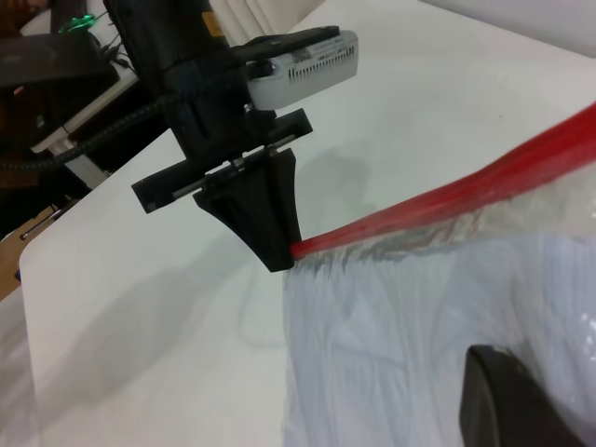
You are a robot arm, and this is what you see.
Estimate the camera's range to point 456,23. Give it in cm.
I'd say 59.8 centimetres.

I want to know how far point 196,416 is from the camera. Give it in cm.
45.8 centimetres.

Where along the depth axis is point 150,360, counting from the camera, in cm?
52.3 centimetres, roughly.

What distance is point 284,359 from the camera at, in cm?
Estimated at 44.7 centimetres.

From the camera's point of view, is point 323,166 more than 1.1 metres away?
No.

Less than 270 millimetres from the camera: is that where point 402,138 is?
No.

